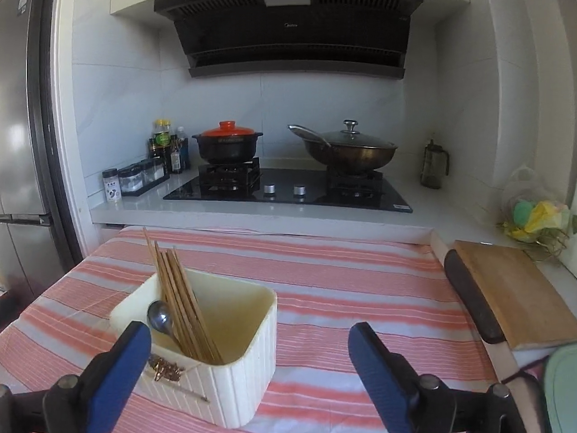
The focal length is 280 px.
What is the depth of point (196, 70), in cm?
99.1
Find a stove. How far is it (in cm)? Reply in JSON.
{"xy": [244, 181], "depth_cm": 91.1}
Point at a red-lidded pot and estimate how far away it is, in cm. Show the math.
Pixel: (226, 144)
Edges: (197, 142), (256, 142)
Apparent size = 256 - 197 = 59 px
Real size ~ 20.1 cm
Depth = focal length * real size / apparent size = 280 * 20.1 / 59 = 95.4 cm
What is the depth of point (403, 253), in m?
0.586
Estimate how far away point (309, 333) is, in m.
0.396
